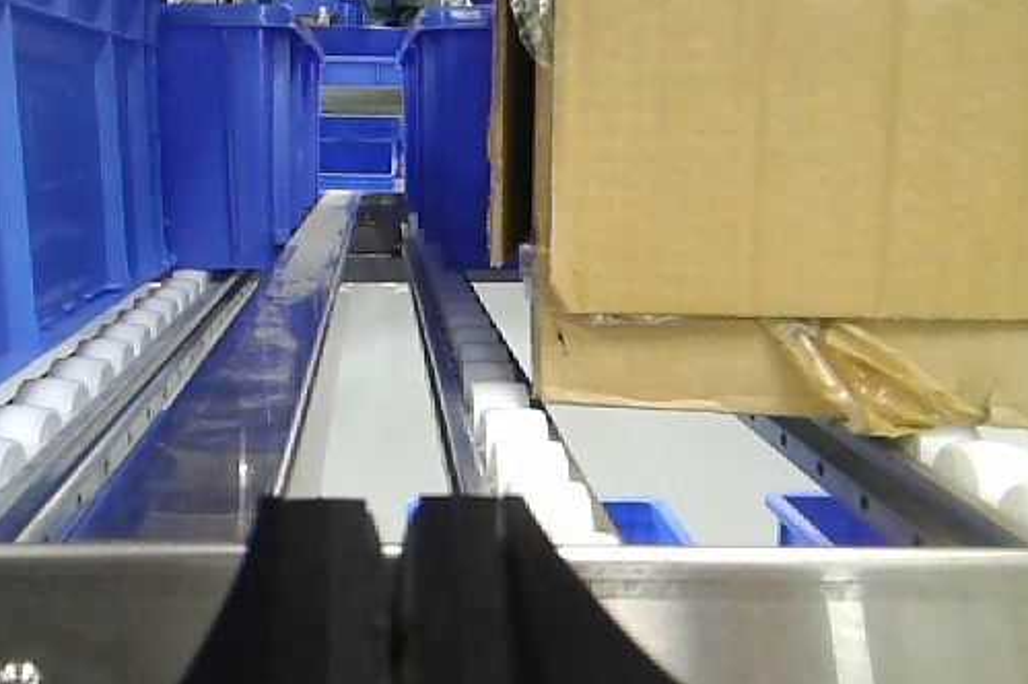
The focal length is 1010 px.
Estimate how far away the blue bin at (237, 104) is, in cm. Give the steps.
Real span ≈ 16.9 cm
Opposite edges: (237, 5), (237, 266)
Span in pixels = 266 - 5 = 261 px
Depth = focal length · real span / span in pixels = 1010 · 16.9 / 261 = 65.4 cm
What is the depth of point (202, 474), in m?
0.289
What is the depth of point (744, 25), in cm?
32.5
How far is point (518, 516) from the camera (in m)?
0.106
